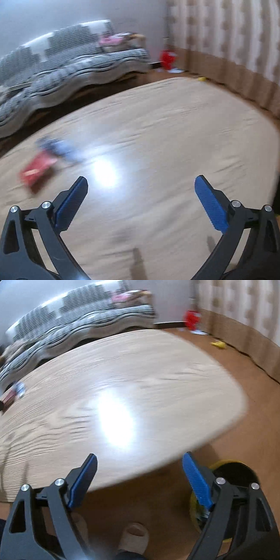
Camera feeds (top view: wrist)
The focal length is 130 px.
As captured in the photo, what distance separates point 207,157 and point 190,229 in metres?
0.136

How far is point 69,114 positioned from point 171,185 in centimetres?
34.9

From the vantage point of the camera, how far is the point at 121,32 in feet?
4.486

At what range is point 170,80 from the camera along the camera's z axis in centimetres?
50.1

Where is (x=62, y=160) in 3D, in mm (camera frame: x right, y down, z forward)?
(-163, 43, 243)

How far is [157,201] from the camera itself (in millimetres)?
179

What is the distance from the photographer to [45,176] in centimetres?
21.3

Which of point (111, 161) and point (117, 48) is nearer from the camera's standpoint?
point (111, 161)

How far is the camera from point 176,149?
24.5cm

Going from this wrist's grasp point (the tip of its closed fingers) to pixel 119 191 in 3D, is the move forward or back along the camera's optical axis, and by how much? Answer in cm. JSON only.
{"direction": "forward", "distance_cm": 6.2}

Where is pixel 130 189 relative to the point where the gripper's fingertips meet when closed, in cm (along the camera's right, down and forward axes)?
(-1.5, 4.3, 6.4)

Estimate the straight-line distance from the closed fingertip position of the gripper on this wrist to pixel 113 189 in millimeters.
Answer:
90

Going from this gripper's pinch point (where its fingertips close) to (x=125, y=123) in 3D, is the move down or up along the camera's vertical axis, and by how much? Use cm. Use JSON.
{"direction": "up", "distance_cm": 7.4}

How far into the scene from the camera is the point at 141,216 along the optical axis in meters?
0.164

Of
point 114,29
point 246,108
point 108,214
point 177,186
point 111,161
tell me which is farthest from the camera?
point 114,29

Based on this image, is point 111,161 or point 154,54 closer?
point 111,161

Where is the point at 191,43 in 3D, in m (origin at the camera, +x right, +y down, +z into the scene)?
(0.804, -1.486, 1.531)

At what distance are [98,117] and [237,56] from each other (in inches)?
74.88

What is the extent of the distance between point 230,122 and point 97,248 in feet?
1.295

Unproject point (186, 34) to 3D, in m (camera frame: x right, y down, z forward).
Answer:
(0.731, -1.643, 1.491)

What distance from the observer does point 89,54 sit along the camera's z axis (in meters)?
1.122

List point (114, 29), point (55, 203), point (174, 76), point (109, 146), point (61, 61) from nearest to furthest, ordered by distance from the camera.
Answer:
1. point (55, 203)
2. point (109, 146)
3. point (61, 61)
4. point (114, 29)
5. point (174, 76)

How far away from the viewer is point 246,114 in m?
0.320

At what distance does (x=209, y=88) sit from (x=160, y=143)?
0.379 meters

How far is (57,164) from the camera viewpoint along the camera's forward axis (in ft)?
0.766

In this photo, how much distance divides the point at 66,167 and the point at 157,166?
0.568 feet

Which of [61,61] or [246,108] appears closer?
[246,108]
